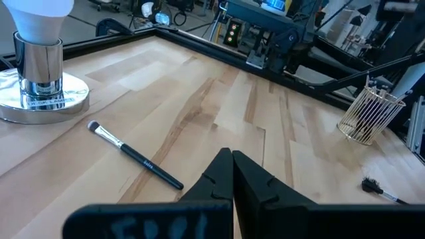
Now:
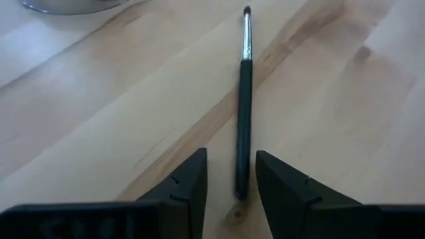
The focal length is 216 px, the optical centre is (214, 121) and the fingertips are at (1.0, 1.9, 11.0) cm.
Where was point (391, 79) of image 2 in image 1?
[228, 135]
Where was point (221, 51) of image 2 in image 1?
[148, 133]
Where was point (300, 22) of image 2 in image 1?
[183, 116]
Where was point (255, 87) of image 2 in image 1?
[169, 147]
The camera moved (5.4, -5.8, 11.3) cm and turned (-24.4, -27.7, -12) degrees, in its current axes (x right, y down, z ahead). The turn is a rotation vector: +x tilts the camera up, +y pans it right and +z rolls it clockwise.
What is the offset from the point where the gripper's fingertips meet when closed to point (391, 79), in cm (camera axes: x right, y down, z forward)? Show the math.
Match in image 1: (228, 135)
Lens distortion: small
With the camera's turn undone = (228, 135) rotated by (24.4, 27.7, 12) degrees = (359, 49)
Parallax in x = 359 − 391 = -32 px
Pixels from centre = 359 − 214 = 145 px
Depth = (focal length × move right − pixels from centre × move ahead) ÷ parallax = (216 × 5.4 − 145 × 11.3) ÷ (-32) = (1166.4 − 1638.5) ÷ (-32) = -472.1 ÷ (-32) = 14.8 cm
Right of the camera ≈ 12.3 cm
Down from the camera ≈ -2.9 cm
Offset = (right, down, depth) − fingertips = (12.3, -2.9, 14.8) − (1.0, 1.9, 11.0) = (11.3, -4.8, 3.8) cm
Between the fingers? no
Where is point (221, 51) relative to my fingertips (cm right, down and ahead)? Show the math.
Match in image 1: (148, 133)
Lens distortion: small
With the camera's turn undone = (148, 133) rotated by (24.4, 27.7, 12) degrees = (264, 33)
Parallax in x = 264 − 221 = 43 px
Pixels from centre = 264 − 214 = 50 px
Depth = (focal length × move right − pixels from centre × move ahead) ÷ parallax = (216 × 5.4 − 50 × 11.3) ÷ 43 = (1166.4 − 565) ÷ 43 = 601.4 ÷ 43 = 14.0 cm
Right of the camera = (x − centre x) × depth ÷ focal length = (221 − 214) × 14.0 ÷ 216 = 0.5 cm
Down from the camera = (y − centre y) × depth ÷ focal length = (51 − 121) × 14.0 ÷ 216 = -4.5 cm
Offset = (right, down, depth) − fingertips = (0.5, -4.5, 14.0) − (1.0, 1.9, 11.0) = (-0.5, -6.4, 3.0) cm
Between the fingers? no
